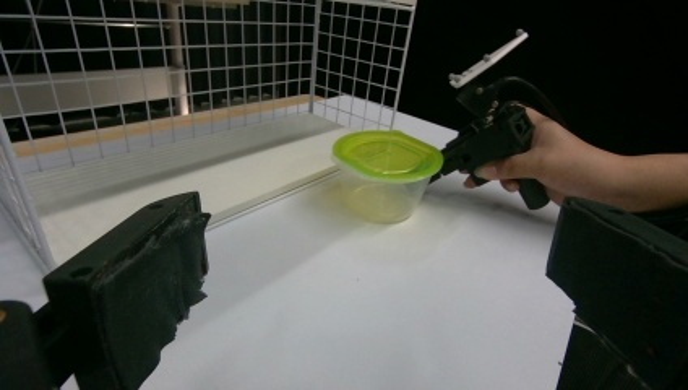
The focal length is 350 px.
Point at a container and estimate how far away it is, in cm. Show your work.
Location: (382, 174)
Edge pixels: (332, 150), (421, 194)
Size in the image = sqrt((421 - 332)**2 + (194 - 150)**2) = 99 px
Real size ~ 9.6 cm
Depth = focal length * real size / size in the image = 350 * 9.6 / 99 = 33.9 cm
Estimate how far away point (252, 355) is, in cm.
20.8
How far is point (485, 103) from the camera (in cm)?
33.5
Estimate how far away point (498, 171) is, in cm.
35.3
